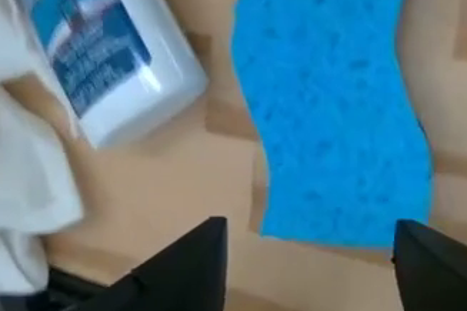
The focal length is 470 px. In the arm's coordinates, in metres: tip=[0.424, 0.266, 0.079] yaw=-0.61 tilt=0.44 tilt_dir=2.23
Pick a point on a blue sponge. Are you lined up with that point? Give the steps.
Blue sponge: at (339, 99)
Spot straight below the gripper: (377, 165)
Offset right in the picture ≈ -0.016 m
Offset up in the picture ≈ 0.024 m
Picture right, in the arm's axes = (cos(yaw), sin(yaw)) = (cos(-0.61), sin(-0.61)) = (0.820, -0.573)
Picture up, in the arm's axes = (-sin(yaw), cos(yaw)) = (0.573, 0.820)
Move = offset right × picture right + offset up × picture up = -0.016 × (0.820, -0.573) + 0.024 × (0.573, 0.820) = (0.001, 0.029) m
Target = tip + move = (0.424, 0.266) + (0.001, 0.029) = (0.425, 0.295) m
Distance to move = √(0.001² + 0.029²) = 0.029 m
Lined up (within 0.02 m)? 0.029 ≥ 0.02, so no
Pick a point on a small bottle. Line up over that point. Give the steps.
Small bottle: at (86, 20)
Spot straight below the gripper: (377, 165)
Offset right in the picture ≈ -0.114 m
Offset up in the picture ≈ 0.053 m
Picture right, in the arm's axes = (cos(yaw), sin(yaw)) = (cos(-0.61), sin(-0.61)) = (0.820, -0.573)
Picture up, in the arm's axes = (-sin(yaw), cos(yaw)) = (0.573, 0.820)
Move = offset right × picture right + offset up × picture up = -0.114 × (0.820, -0.573) + 0.053 × (0.573, 0.820) = (-0.063, 0.109) m
Target = tip + move = (0.424, 0.266) + (-0.063, 0.109) = (0.361, 0.375) m
Distance to move = √((-0.063)² + 0.109²) = 0.126 m
Lined up before moving (within 0.02 m)? 0.126 ≥ 0.02, so no
